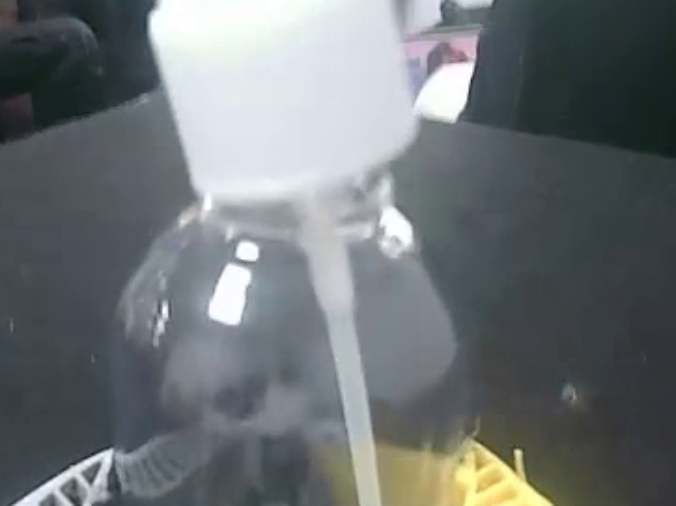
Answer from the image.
1. What's the z-distance of the spot at (439, 249) from the camera in cm?
~33.8 centimetres
2. What's the range from the camera to the spot at (4, 335) in cm?
~26.6 centimetres
3. At what distance from the camera does the spot at (490, 310) appear in cm?
~29.4 centimetres
4. How far off is the spot at (129, 165) from the spot at (4, 335) in cm?
~16.4 centimetres
5. Determine whether the spot at (458, 297) is positioned at a distance of less than 10 centimetres from the camera. True or false?
false
6. Which has more distance from the camera: the spot at (129, 165) or the spot at (523, 463)?
the spot at (129, 165)
7. What is the depth value of the spot at (206, 393) in cm?
~9.2 centimetres
